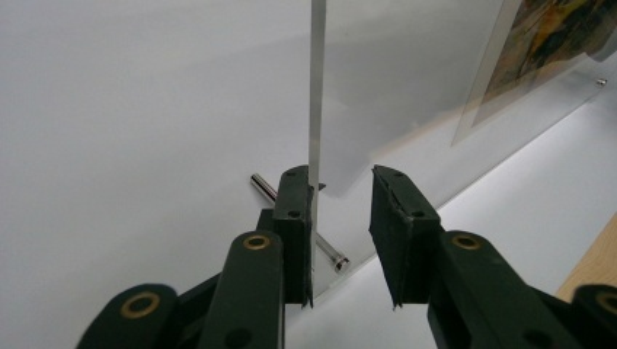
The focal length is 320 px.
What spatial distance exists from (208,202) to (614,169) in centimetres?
30.2

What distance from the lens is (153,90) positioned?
21.1 centimetres

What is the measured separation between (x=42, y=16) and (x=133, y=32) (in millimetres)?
64

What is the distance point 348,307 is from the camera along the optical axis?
15.5cm

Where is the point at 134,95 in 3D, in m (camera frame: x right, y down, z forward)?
(-0.114, -0.052, 0.206)

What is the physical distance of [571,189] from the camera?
0.735 feet

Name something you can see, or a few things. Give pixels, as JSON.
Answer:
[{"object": "metal pin", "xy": [336, 258]}]

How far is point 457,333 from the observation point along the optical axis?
0.066m

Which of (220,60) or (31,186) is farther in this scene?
(220,60)

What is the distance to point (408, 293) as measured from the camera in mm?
81

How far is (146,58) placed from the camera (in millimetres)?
227

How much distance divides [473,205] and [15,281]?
24.5 centimetres

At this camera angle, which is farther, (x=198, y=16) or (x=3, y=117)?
(x=198, y=16)

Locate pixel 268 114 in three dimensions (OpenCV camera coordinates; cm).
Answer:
(-2.8, -4.2, 21.7)

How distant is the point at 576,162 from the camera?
0.243m

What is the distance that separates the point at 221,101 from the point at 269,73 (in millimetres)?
47

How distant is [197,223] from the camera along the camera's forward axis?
16.5 cm

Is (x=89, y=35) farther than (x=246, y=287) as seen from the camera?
Yes
